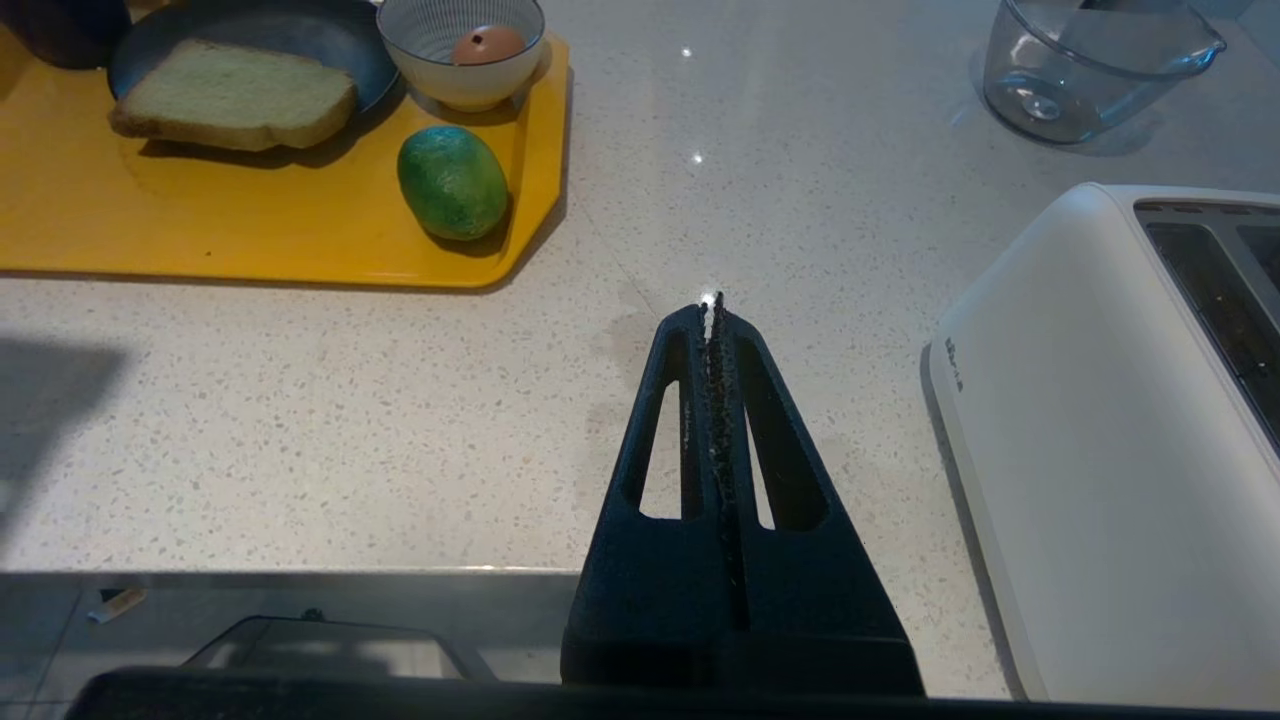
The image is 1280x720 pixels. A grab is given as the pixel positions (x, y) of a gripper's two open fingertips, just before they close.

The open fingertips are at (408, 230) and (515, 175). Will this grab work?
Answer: Yes

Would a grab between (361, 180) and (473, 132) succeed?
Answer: No

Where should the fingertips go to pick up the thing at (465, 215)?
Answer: [[384, 204], [522, 186]]

